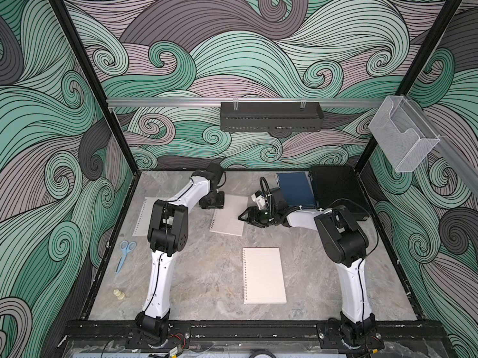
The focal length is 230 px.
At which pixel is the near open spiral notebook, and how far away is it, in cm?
(263, 282), 85.1 cm
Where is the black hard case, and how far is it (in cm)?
(359, 206), 61.6 cm
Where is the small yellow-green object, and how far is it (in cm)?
(120, 295), 80.6 cm
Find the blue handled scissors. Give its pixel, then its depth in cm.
(126, 247), 94.4 cm
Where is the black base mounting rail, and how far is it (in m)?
(100, 330), 0.762 m
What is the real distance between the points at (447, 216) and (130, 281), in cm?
110.8
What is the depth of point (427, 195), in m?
0.83
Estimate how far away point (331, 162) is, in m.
1.26
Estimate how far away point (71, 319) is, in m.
0.80
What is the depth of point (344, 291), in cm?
63.6
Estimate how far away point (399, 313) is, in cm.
79.4
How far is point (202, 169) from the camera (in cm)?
125.8
